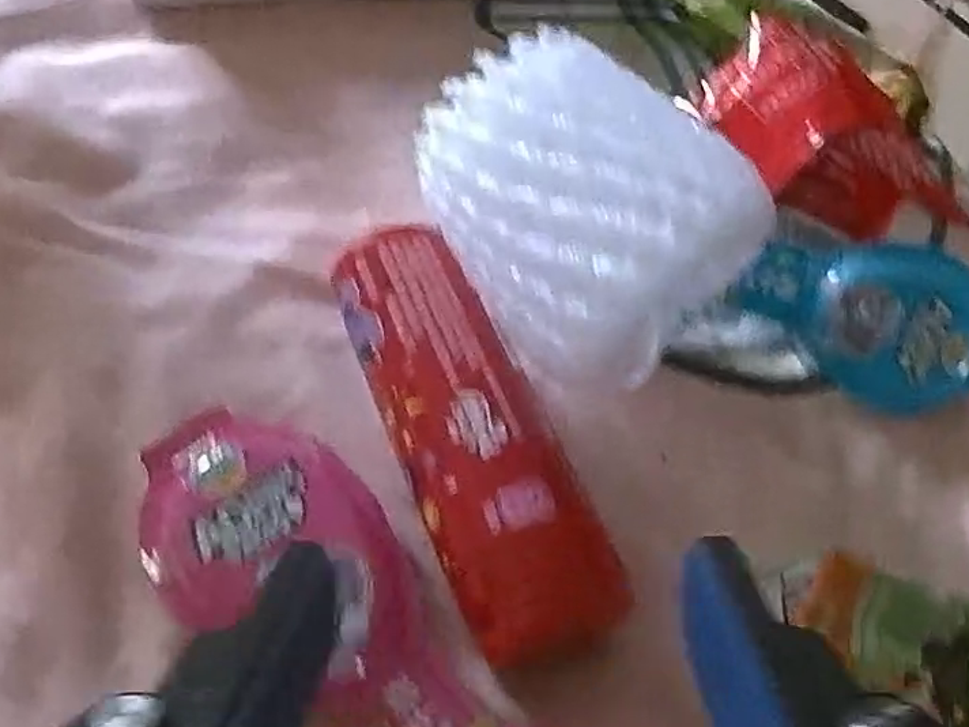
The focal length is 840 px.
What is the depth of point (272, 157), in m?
0.21
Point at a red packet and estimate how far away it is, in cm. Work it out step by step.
Pixel: (481, 437)
Edges: (407, 474), (544, 410)
Span in the image = sqrt((544 - 407)^2 + (474 - 410)^2) = 151 px
Actual span: about 2.8 cm
Depth = focal length * actual span / span in the image = 840 * 2.8 / 151 = 15.6 cm
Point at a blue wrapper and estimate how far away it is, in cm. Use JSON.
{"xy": [879, 321], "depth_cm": 20.1}
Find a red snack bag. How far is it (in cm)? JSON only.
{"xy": [813, 123], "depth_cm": 19.8}
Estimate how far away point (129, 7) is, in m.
0.24
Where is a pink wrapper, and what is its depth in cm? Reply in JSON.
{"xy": [380, 565], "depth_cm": 14.4}
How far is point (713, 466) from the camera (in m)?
0.19
